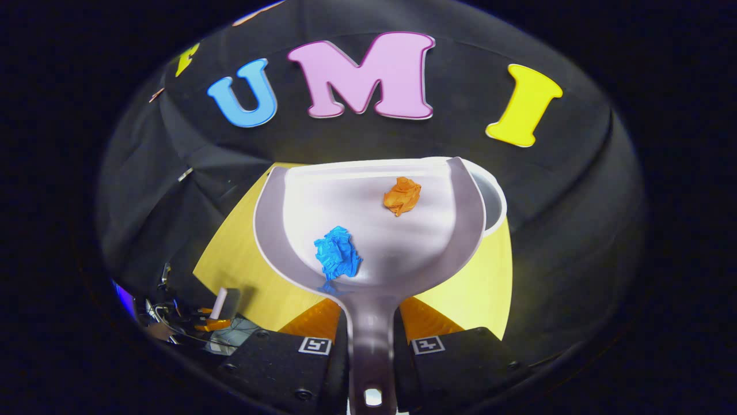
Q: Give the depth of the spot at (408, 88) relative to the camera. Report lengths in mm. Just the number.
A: 297
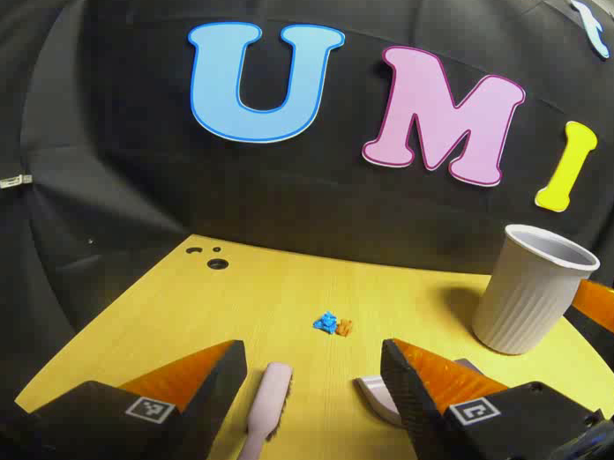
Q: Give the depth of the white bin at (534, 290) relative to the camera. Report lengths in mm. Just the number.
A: 348
